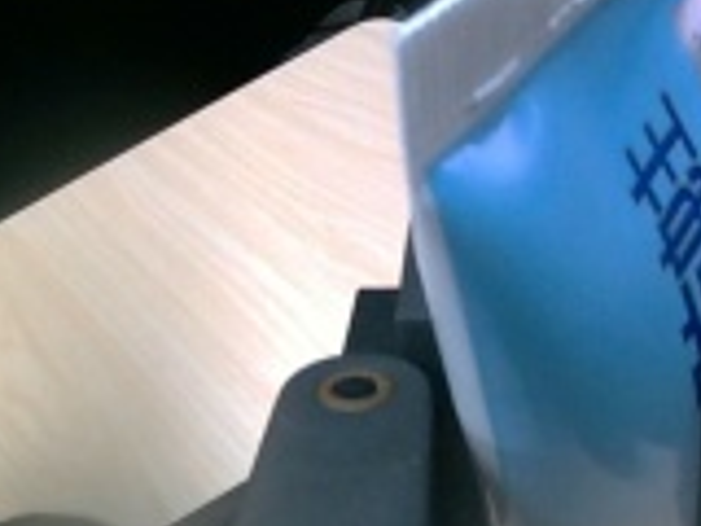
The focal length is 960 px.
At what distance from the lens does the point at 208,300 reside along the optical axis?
53.7 cm

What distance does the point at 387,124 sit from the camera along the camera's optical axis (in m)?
0.625

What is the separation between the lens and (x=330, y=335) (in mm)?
493

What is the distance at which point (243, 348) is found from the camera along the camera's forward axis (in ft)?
1.648

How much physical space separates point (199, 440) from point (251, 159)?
0.723 feet

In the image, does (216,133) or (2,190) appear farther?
(2,190)

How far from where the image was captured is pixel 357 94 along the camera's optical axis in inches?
26.01

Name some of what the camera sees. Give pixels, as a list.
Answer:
- tube (589,225)

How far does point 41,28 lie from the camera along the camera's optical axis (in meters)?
1.178

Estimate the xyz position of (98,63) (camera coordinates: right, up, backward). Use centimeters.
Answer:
(-31.7, 25.7, -125.3)

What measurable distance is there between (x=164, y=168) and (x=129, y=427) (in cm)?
21.2

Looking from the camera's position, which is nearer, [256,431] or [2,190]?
[256,431]

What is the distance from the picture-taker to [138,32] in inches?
50.25

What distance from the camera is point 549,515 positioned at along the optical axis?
73mm

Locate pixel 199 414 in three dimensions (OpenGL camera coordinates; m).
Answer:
(-0.070, -0.071, -0.478)

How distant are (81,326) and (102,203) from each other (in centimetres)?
11.0

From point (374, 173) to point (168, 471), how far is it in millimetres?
220

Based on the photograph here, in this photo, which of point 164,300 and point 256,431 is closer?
point 256,431
